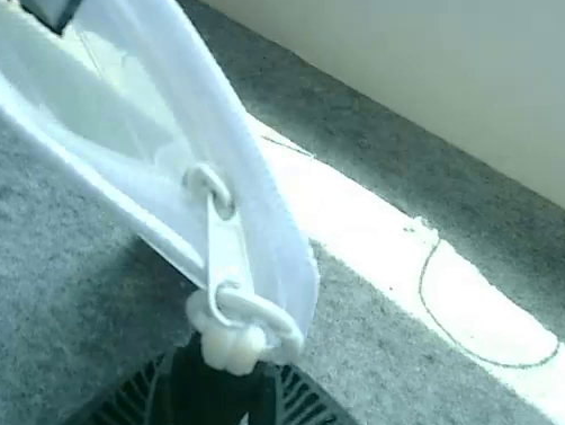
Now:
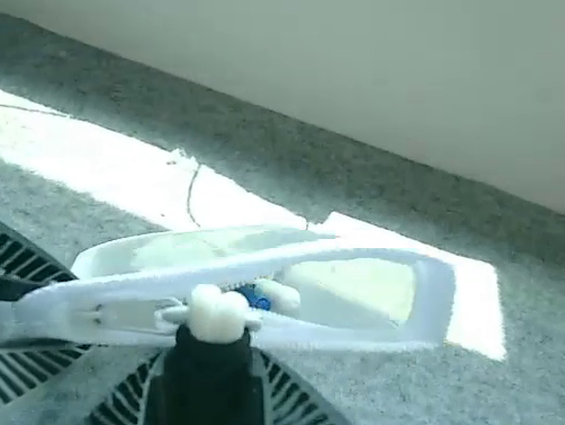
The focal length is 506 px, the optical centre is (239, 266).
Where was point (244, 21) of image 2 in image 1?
[532, 90]
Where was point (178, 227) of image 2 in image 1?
[406, 307]
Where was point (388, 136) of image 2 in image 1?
out of view
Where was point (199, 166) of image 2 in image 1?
[440, 240]
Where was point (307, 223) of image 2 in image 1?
[558, 343]
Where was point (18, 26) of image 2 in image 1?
[280, 52]
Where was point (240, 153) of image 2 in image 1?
[487, 235]
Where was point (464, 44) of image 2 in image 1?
out of view
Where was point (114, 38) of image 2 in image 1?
[372, 80]
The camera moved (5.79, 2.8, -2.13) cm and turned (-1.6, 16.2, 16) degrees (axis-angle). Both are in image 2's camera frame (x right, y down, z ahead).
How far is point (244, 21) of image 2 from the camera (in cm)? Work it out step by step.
In image 1: (532, 90)
Lens distortion: small
Without the rotation = (532, 90) rotated by (1.6, -16.2, -16) degrees = (314, 43)
Parallax in x = 314 - 244 = 70 px
Pixels from centre = 314 - 239 = 75 px
Depth = (focal length * move right - pixels from centre * move ahead) / parallax = (506 * 5.79 - 75 * (-2.13)) / 70 = (2929.74 - (-159.75)) / 70 = 3089.49 / 70 = 44.1 cm
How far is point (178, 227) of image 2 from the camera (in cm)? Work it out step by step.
In image 1: (406, 307)
Lens distortion: small
Without the rotation = (406, 307) rotated by (1.6, -16.2, -16) degrees = (261, 265)
Parallax in x = 261 - 178 = 83 px
Pixels from centre = 261 - 239 = 22 px
Depth = (focal length * move right - pixels from centre * move ahead) / parallax = (506 * 5.79 - 22 * (-2.13)) / 83 = (2929.74 - (-46.86)) / 83 = 2976.6 / 83 = 35.9 cm
